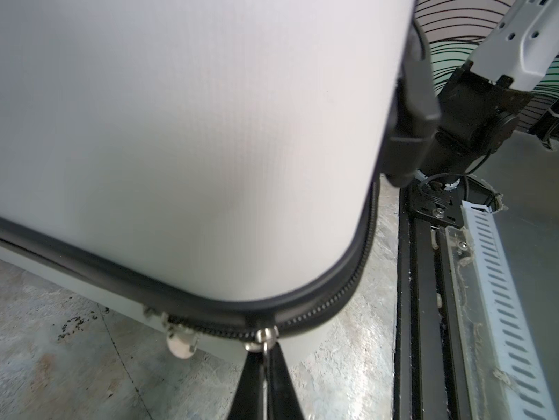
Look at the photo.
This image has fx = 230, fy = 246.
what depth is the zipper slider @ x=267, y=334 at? 84 millimeters
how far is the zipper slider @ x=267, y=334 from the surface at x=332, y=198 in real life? 51 millimeters
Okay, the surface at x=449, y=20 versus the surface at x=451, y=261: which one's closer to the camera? the surface at x=451, y=261
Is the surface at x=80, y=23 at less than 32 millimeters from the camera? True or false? false
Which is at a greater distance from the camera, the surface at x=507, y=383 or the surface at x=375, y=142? the surface at x=507, y=383
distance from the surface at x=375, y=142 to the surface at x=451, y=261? 297 millimeters
